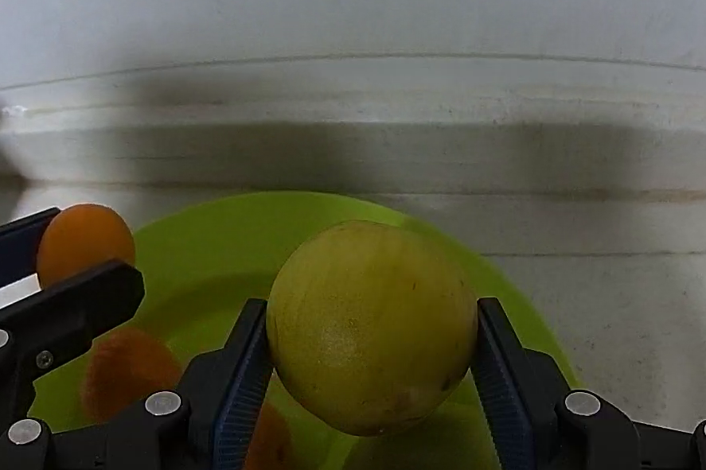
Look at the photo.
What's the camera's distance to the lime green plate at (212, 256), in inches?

7.3

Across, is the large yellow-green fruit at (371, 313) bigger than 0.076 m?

No

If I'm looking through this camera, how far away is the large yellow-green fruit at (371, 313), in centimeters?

9.3

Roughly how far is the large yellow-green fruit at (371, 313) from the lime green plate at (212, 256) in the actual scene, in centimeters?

11.1

